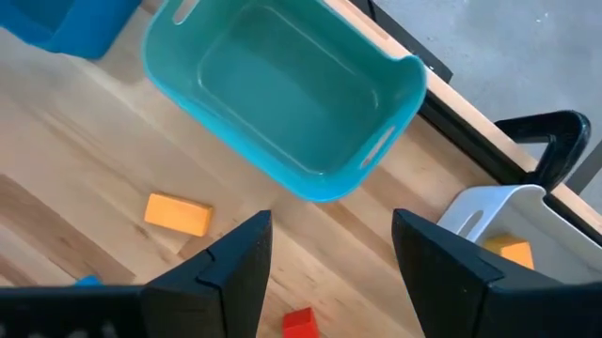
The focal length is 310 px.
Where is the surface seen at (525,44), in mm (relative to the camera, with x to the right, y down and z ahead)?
(874, -501, 1198)

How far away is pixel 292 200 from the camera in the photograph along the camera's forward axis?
326 mm

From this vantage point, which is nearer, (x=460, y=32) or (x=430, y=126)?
(x=430, y=126)

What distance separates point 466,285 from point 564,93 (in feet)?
5.12

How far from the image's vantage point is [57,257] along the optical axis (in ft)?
1.05

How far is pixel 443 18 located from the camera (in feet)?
3.90

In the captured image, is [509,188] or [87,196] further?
[87,196]

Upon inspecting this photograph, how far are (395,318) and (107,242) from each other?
1.050 ft

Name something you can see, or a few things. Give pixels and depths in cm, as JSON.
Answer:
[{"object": "teal bin", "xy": [281, 94], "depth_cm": 31.5}, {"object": "red block", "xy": [300, 322], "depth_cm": 30.3}, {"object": "orange block", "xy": [177, 213], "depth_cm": 30.6}]

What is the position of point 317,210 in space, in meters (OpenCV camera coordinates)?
(0.013, 0.043, 0.326)

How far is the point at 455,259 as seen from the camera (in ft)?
0.22

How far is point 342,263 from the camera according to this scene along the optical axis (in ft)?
1.08

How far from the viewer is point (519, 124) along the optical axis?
363 millimetres

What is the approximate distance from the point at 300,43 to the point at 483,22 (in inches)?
47.85

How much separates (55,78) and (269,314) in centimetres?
33.6

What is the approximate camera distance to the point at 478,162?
323 millimetres

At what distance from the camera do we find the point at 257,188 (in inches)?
12.76

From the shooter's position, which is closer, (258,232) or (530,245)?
(258,232)
